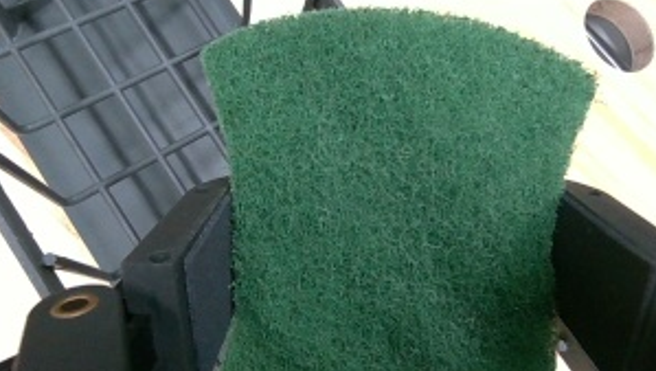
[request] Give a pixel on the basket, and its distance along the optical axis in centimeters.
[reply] [75, 73], 19 cm
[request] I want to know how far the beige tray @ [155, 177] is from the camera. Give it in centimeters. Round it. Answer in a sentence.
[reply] I can't tell, because I don't see any beige tray.
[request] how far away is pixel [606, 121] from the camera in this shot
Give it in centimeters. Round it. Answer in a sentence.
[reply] Pixel [606, 121] is at a depth of 26 cm.
